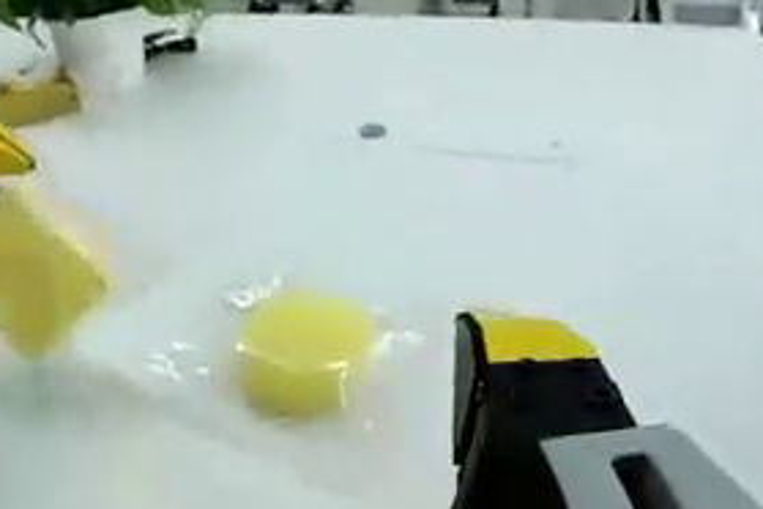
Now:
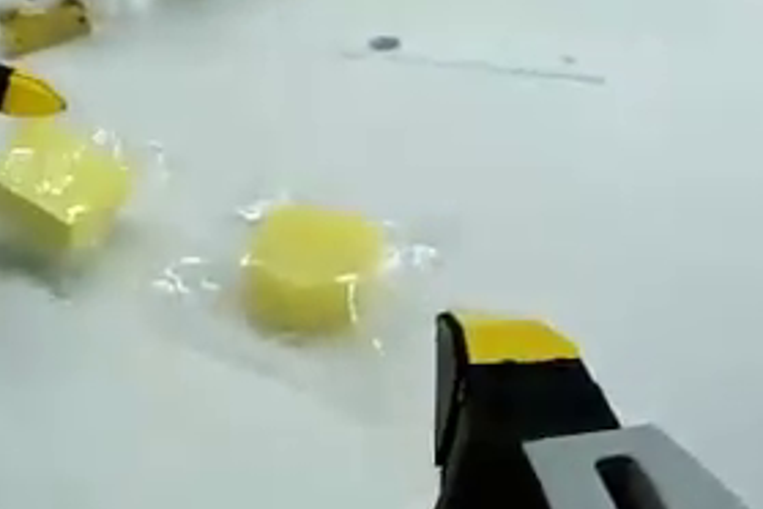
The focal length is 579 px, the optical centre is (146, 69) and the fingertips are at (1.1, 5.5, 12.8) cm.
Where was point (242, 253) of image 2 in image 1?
[235, 339]
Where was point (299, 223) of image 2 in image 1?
[291, 309]
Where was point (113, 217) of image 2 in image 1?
[101, 297]
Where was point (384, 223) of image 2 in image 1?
[373, 309]
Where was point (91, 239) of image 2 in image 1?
[77, 318]
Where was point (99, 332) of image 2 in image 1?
[86, 415]
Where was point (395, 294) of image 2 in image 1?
[384, 379]
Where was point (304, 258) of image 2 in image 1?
[296, 344]
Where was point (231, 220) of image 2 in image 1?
[222, 306]
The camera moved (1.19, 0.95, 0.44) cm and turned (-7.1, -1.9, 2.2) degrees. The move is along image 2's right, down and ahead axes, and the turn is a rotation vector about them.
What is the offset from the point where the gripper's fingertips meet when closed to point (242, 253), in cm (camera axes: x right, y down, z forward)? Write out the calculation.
Match in image 1: (235, 339)
Lens distortion: too large to triangulate
Depth: about 35.6 cm
Right of the camera: about 6.2 cm
Down from the camera: about 11.8 cm
From the fingertips = (right, down, depth) - fingertips = (6.2, 11.8, 35.6) - (1.1, 5.5, 12.8) = (5.1, 6.3, 22.8) cm
Would the fingertips close on that exact spot? no
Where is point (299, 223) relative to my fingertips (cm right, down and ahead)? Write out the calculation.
Match in image 1: (291, 309)
Lens distortion: too large to triangulate
Depth: about 31.2 cm
Right of the camera: about 8.7 cm
Down from the camera: about 8.7 cm
From the fingertips = (right, down, depth) - fingertips = (8.7, 8.7, 31.2) - (1.1, 5.5, 12.8) = (7.6, 3.2, 18.4) cm
Would the fingertips close on that exact spot? no
